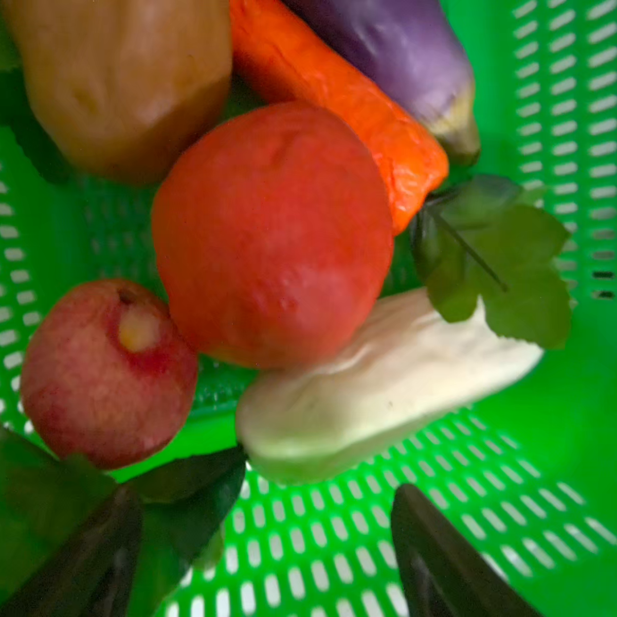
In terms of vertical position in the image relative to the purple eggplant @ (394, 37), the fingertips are further down.
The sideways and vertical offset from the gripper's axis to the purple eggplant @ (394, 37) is 4.3 centimeters right and 11.2 centimeters up.
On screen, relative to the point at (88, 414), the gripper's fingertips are lower.
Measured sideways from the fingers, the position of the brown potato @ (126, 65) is 3.4 centimeters left.
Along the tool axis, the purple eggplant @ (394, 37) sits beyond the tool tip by 7.7 centimeters.
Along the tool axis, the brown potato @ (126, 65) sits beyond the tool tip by 4.2 centimeters.
